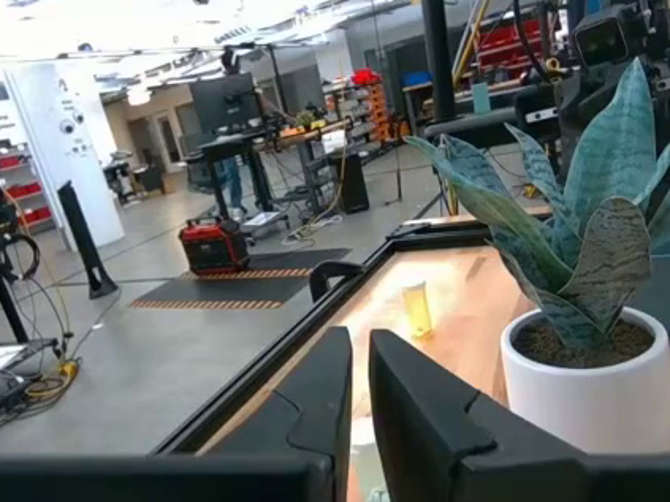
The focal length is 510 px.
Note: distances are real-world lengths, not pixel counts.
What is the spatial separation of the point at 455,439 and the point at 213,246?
3.479m

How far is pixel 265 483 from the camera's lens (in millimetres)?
35

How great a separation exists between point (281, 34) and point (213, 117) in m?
1.229

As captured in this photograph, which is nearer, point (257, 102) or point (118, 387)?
point (118, 387)

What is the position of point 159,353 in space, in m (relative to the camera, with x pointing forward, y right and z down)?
(2.385, -0.835, 0.487)

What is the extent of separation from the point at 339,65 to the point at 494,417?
4.976m

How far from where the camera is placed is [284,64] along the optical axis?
463.3cm

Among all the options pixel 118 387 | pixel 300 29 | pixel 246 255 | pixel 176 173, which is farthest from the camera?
pixel 176 173

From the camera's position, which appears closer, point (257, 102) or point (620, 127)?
point (620, 127)

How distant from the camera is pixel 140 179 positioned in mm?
5036

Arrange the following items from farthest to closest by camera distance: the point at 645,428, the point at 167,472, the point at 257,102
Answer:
1. the point at 257,102
2. the point at 645,428
3. the point at 167,472

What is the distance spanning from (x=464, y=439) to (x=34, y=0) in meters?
5.094

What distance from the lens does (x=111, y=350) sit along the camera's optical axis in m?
2.560

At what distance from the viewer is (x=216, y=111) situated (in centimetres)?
397.0

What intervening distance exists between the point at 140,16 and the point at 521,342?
493.3 centimetres

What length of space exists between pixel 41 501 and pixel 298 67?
4936 millimetres

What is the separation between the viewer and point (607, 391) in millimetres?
284

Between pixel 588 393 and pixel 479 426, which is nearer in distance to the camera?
pixel 479 426

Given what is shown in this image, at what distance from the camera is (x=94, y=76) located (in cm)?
453.8

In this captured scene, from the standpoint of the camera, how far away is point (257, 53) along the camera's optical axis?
4638 mm

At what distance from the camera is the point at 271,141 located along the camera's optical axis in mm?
4183

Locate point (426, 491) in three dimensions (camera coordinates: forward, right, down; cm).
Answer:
(6.8, 1.2, 3.2)

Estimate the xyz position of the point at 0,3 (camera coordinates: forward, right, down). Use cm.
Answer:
(397.6, -267.3, -197.7)
